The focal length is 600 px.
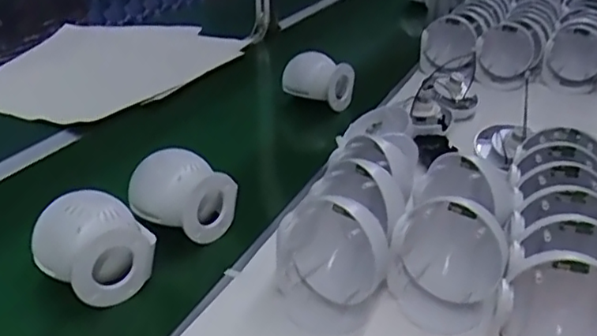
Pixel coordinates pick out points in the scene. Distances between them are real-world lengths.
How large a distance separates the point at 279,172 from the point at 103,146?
64.5 centimetres

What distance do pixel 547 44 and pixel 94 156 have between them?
2.807 feet

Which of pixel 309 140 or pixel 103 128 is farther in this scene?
pixel 309 140

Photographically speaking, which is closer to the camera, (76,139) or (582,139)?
(582,139)

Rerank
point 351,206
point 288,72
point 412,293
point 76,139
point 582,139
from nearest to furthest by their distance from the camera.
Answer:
point 351,206
point 412,293
point 582,139
point 76,139
point 288,72

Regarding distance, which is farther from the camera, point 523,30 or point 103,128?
point 523,30

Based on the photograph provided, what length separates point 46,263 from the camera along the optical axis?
62.0cm

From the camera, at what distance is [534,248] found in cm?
56.8

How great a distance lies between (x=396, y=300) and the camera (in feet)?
2.12

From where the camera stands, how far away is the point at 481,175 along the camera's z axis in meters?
0.65

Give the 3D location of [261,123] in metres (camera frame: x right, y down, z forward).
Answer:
(-0.095, -0.116, 1.560)

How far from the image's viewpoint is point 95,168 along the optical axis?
102.3cm

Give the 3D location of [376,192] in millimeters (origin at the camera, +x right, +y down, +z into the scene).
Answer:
(81, 26, 628)

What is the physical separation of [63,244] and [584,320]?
504 millimetres

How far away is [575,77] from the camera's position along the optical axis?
3.624ft

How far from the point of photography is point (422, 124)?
954 millimetres

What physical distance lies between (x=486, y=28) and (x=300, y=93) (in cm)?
41.9

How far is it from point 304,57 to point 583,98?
0.52 metres

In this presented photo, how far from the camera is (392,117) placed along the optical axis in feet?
2.94

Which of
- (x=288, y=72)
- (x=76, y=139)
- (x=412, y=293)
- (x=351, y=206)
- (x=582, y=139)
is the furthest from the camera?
(x=288, y=72)

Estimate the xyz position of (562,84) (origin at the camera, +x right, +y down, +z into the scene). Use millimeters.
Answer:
(505, -159, 1148)

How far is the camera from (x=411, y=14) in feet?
5.95

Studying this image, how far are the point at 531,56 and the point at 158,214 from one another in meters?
0.81
